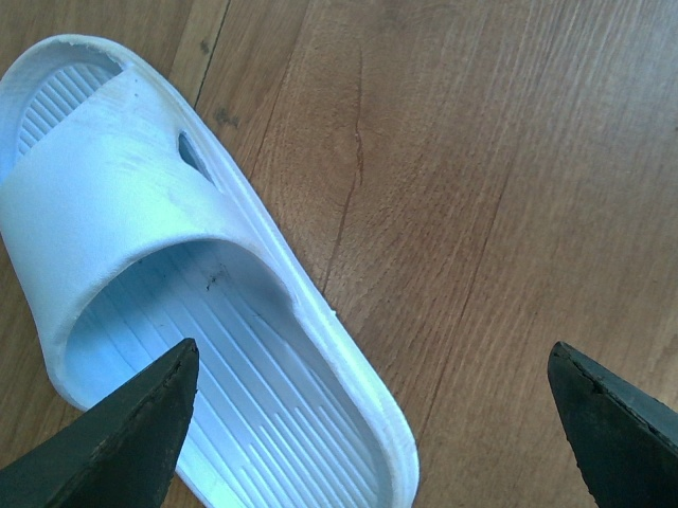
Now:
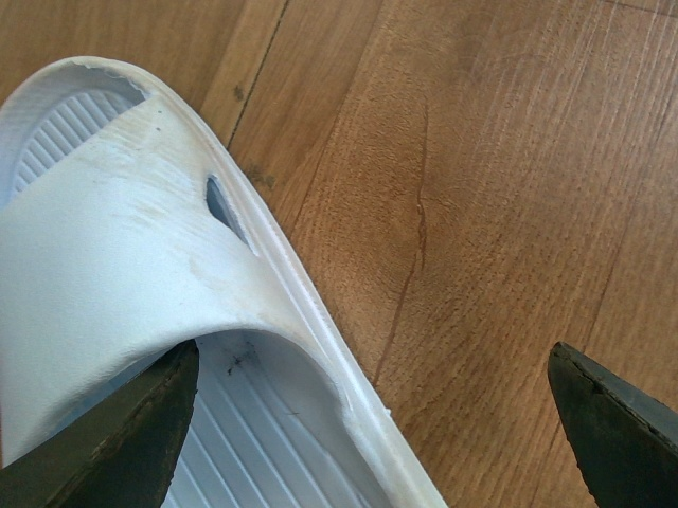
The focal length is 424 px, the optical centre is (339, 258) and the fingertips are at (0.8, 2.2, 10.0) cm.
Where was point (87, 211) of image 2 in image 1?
[86, 160]
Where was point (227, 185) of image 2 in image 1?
[195, 138]
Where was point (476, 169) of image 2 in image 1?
[401, 103]
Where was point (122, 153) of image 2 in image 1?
[109, 115]
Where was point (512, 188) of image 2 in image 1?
[430, 117]
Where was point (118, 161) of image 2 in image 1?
[106, 121]
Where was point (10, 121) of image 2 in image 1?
[9, 92]
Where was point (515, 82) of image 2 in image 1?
[432, 28]
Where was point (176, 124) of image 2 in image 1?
[150, 90]
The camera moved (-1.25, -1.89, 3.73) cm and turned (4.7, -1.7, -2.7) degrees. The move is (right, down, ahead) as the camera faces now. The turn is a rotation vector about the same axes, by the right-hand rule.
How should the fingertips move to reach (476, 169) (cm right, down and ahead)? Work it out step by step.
Same point in image 1: (401, 103)
Lens distortion: small
Corrected for the turn = (401, 103) rotated by (-4.7, 1.7, 2.7) degrees = (418, 144)
Disparity in x = 418 - 476 = -58 px
Pixels from centre = 418 - 339 = 79 px
Depth = (focal length · move right - pixels from centre · move ahead) / disparity = (424 · (-1.25) - 79 · 3.73) / (-58) = (-530 - 294.67) / (-58) = -824.67 / (-58) = 14.2 cm
Right of the camera = (x - centre x) · depth / focal length = (476 - 339) · 14.2 / 424 = 4.6 cm
Down from the camera = (y - centre y) · depth / focal length = (169 - 258) · 14.2 / 424 = -3.0 cm
From the fingertips = (right, down, depth) - fingertips = (4.6, -3.0, 14.2) - (0.8, 2.2, 10.0) = (3.8, -5.2, 4.2) cm
Is that point where the fingertips would close? no
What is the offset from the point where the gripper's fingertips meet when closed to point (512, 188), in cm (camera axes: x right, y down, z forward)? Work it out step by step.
Same point in image 1: (430, 117)
Lens distortion: small
Corrected for the turn = (430, 117) rotated by (-4.7, 1.7, 2.7) degrees = (447, 158)
Disparity in x = 447 - 512 = -65 px
Pixels from centre = 447 - 339 = 108 px
Depth = (focal length · move right - pixels from centre · move ahead) / disparity = (424 · (-1.25) - 108 · 3.73) / (-65) = (-530 - 402.84) / (-65) = -932.84 / (-65) = 14.4 cm
Right of the camera = (x - centre x) · depth / focal length = (512 - 339) · 14.4 / 424 = 5.9 cm
Down from the camera = (y - centre y) · depth / focal length = (188 - 258) · 14.4 / 424 = -2.4 cm
From the fingertips = (right, down, depth) - fingertips = (5.9, -2.4, 14.4) - (0.8, 2.2, 10.0) = (5.1, -4.6, 4.4) cm
Is that point where the fingertips would close? no
